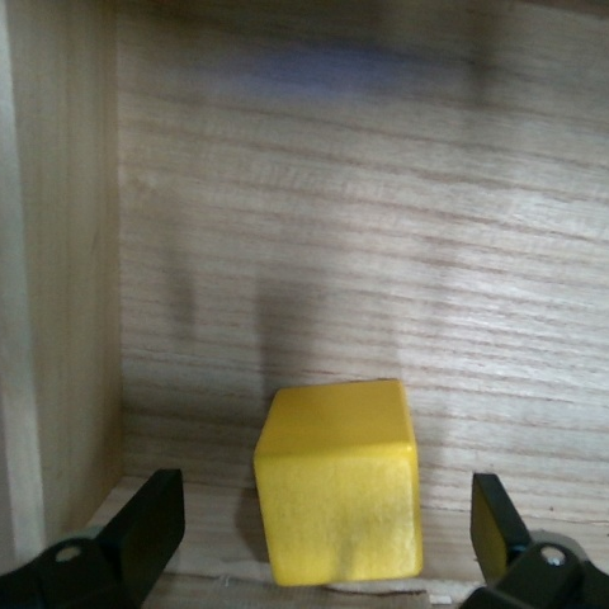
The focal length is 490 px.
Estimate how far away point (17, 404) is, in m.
0.135
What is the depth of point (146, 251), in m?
0.175
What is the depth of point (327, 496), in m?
0.148
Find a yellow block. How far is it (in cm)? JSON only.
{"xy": [338, 451], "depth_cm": 14.6}
